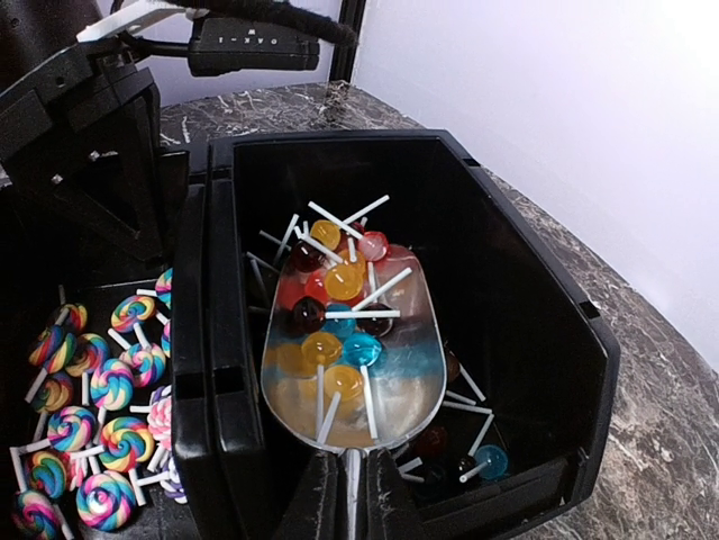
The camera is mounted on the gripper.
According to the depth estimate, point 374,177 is 7.6 in from the camera.
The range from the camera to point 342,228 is 7.4 in.
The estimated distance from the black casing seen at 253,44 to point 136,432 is 6.3 in.
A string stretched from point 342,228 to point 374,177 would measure 1.3 in.
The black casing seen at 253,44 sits 5.0 in from the camera.
